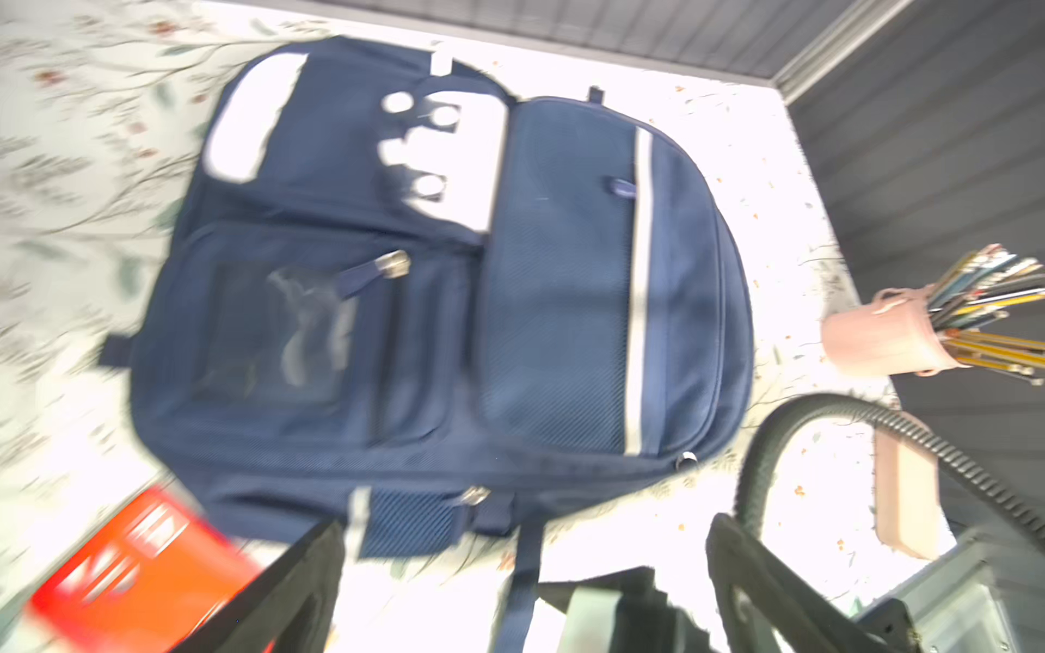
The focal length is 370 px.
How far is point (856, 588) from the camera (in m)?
0.432
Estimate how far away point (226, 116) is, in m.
0.242
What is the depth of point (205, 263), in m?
0.217
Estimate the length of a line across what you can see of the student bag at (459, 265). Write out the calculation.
Physical span ≈ 32.9 cm
Edges: (370, 557), (512, 95)
Apparent span = √((512 - 370)² + (557 - 95)²) = 483 px
